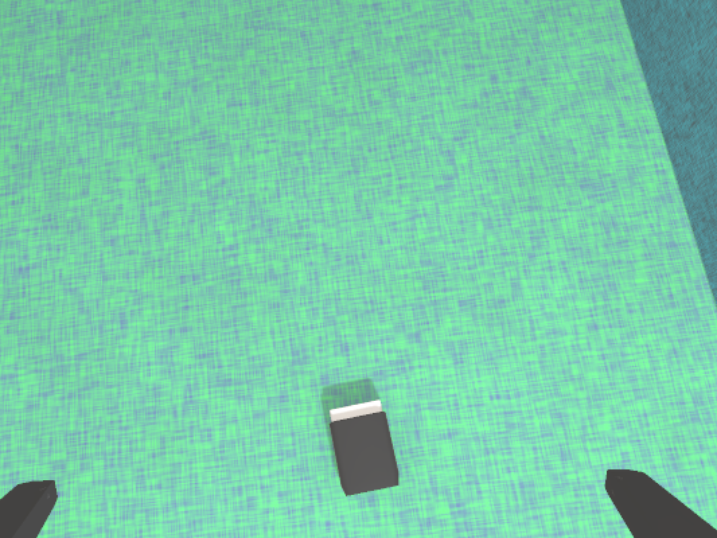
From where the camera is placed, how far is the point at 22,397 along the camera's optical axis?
37.4cm

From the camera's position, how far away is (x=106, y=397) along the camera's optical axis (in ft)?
1.223

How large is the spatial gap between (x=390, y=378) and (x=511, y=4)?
27.8cm

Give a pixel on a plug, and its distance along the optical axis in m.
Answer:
(363, 448), 0.349 m

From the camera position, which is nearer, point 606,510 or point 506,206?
point 606,510

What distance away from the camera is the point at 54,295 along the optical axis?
39.3 cm

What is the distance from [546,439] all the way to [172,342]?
23.0 centimetres

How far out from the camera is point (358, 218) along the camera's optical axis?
1.323 ft

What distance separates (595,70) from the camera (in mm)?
430

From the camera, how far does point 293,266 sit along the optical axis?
1.294ft

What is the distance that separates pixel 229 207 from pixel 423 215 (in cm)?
12.7

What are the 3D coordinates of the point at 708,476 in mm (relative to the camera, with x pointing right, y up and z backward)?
(193, -115, -351)

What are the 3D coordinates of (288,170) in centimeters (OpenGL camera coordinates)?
(-4.7, 6.6, -41.5)

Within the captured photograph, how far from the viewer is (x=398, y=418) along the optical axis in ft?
1.196

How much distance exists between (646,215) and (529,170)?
0.077 metres

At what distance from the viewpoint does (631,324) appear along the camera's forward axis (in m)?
0.378
